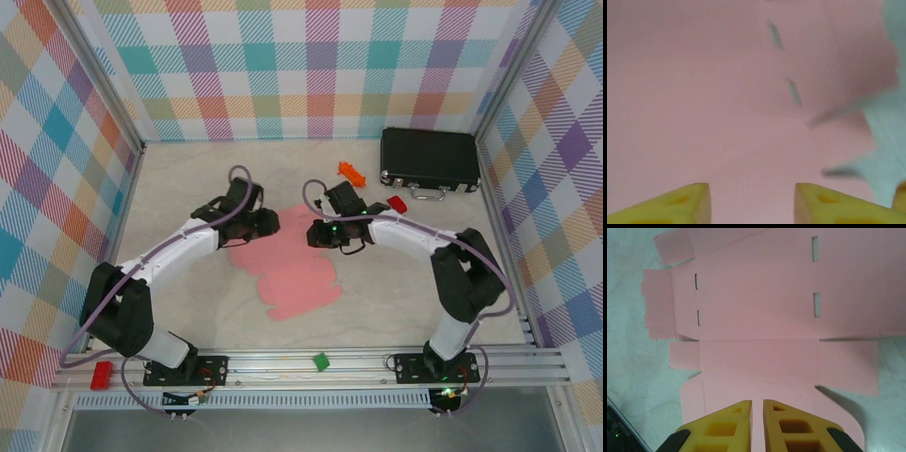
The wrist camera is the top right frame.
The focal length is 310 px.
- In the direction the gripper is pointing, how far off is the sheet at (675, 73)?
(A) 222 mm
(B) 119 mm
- (B) 119 mm
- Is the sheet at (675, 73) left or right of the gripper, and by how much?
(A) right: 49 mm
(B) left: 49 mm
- (B) left: 49 mm
